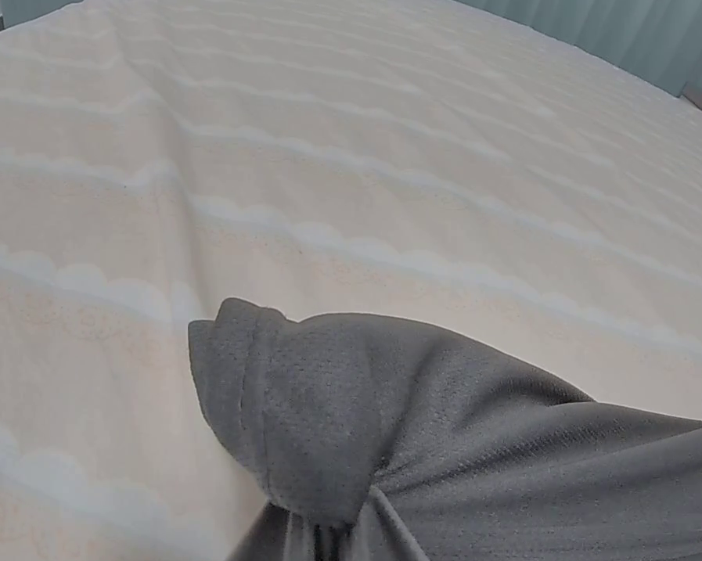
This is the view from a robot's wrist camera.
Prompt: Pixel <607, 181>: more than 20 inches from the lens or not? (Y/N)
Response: N

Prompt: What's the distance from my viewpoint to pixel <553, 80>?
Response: Pixel <553, 80> sits about 0.581 meters away.

